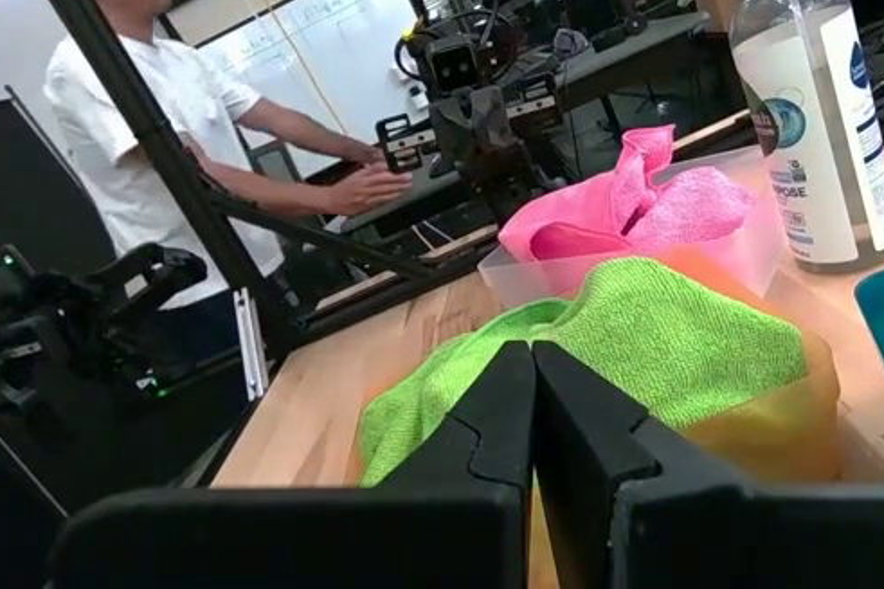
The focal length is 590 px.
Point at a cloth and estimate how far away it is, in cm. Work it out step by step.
Pixel: (620, 217)
Opposite edges: (506, 223), (720, 174)
Apparent span = sqrt((720 - 506)**2 + (223 - 174)**2) = 220 px
Actual span ~ 20.9 cm
Distance = focal length * actual span / apparent span = 590 * 20.9 / 220 = 56.0 cm
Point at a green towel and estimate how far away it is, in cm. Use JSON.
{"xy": [688, 348], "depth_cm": 25.9}
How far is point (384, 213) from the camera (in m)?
1.185
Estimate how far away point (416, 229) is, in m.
1.153
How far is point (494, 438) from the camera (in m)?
0.069
